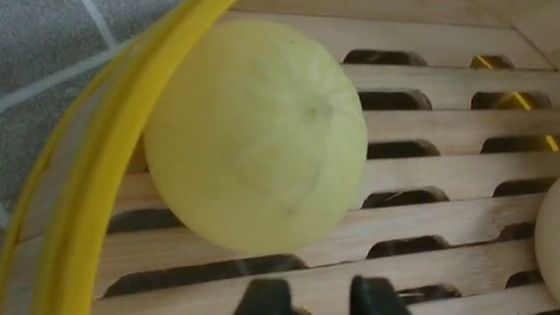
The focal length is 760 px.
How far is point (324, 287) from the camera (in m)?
0.189
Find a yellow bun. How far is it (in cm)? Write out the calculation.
Pixel: (254, 136)
Opposite edges: (181, 63), (339, 220)
Size in the image = sqrt((339 - 181)**2 + (220 - 63)**2) = 223 px
True size ~ 4.7 cm
Distance from the camera = focal length * true size / size in the image = 760 * 4.7 / 223 = 16.0 cm
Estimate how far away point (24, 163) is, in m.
0.184
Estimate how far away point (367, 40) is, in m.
0.212
